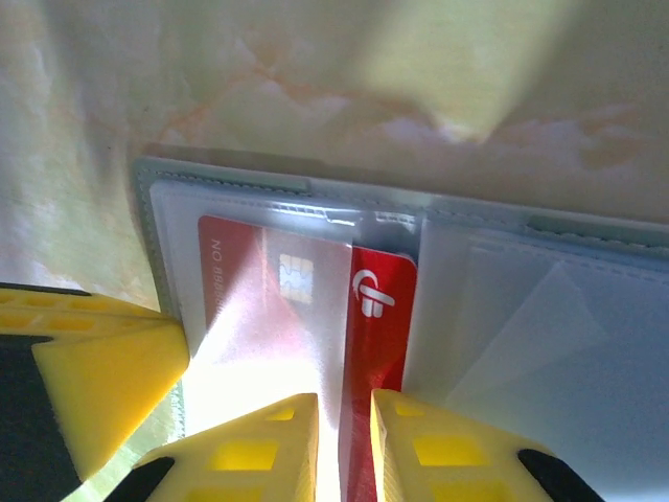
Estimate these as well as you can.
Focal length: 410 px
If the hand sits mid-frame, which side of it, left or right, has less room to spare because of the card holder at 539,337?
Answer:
right
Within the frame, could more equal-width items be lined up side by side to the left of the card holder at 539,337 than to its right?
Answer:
yes
